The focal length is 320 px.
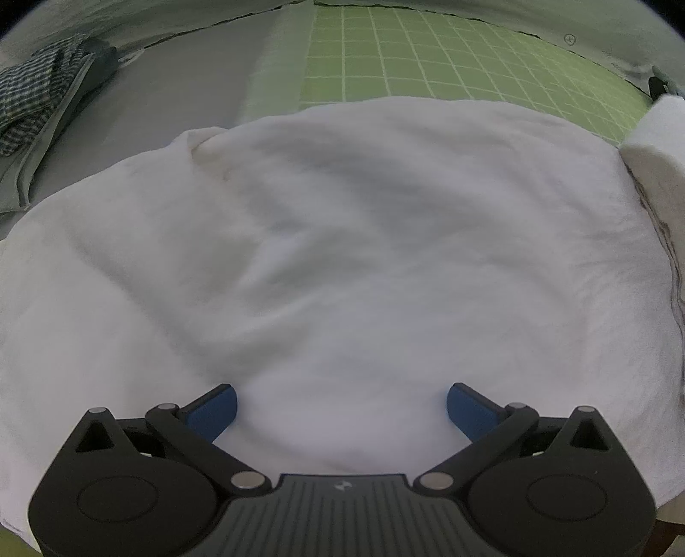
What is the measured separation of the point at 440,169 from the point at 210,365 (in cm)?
16.0

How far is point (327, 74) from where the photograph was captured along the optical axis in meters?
0.263

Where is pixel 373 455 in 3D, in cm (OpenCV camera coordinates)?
(1.2, 7.2, 13.2)

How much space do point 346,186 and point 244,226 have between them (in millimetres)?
56

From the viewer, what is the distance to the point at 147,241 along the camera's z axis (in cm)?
14.0

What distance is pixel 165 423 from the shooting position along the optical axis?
0.076 m

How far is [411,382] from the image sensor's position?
0.475 feet

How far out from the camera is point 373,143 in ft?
0.523

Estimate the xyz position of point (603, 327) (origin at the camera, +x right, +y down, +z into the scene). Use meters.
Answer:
(0.167, 0.020, 0.157)

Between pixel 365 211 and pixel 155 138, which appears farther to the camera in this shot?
pixel 155 138

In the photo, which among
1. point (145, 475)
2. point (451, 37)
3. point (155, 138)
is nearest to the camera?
point (145, 475)

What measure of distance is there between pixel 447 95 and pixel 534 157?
138 mm

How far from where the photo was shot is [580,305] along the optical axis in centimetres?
16.0

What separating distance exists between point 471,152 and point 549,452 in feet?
0.550

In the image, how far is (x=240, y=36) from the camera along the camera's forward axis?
0.305 metres

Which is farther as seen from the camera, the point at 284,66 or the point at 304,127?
the point at 284,66

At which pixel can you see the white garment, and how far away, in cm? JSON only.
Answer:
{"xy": [342, 239], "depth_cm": 15.9}

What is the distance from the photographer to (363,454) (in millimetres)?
132
